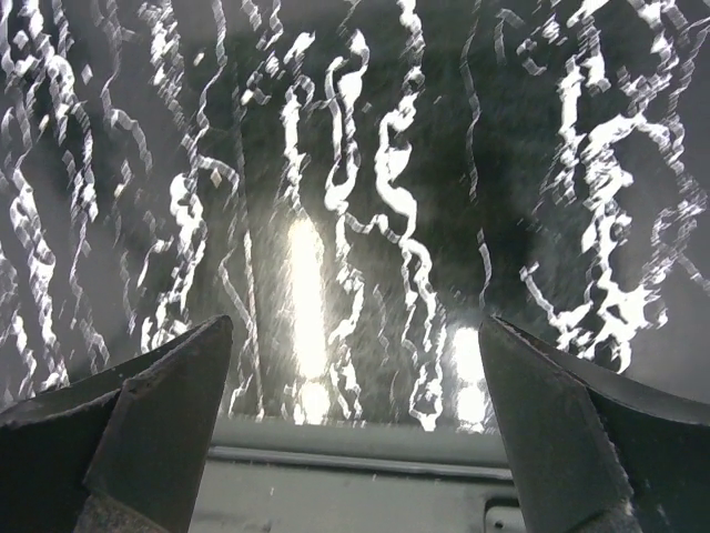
Operator: Which object has the greater depth, point (290, 235) or point (494, 79)?
Options: point (290, 235) | point (494, 79)
Robot: point (290, 235)
Operator: Estimate depth: point (47, 491).
Options: 135 millimetres | 631 millimetres | 62 millimetres | 292 millimetres
Robot: 62 millimetres
Operator: Distance between point (58, 227) and point (290, 235) please
Options: 100 millimetres | 218 millimetres
Robot: 218 millimetres
Operator: What's the range from the camera to point (68, 159)?
Options: 95 millimetres | 366 millimetres | 186 millimetres | 48 millimetres
Robot: 366 millimetres
Operator: How far is point (609, 183) from where the picture was taken?
Options: 278 millimetres | 161 millimetres
Robot: 278 millimetres
Operator: Depth to point (188, 459), please.
Options: 112 millimetres | 51 millimetres | 244 millimetres | 534 millimetres
Robot: 112 millimetres
Operator: Now find how far point (47, 491) is from point (494, 79).
Options: 589 millimetres | 303 millimetres | 1146 millimetres
Robot: 303 millimetres
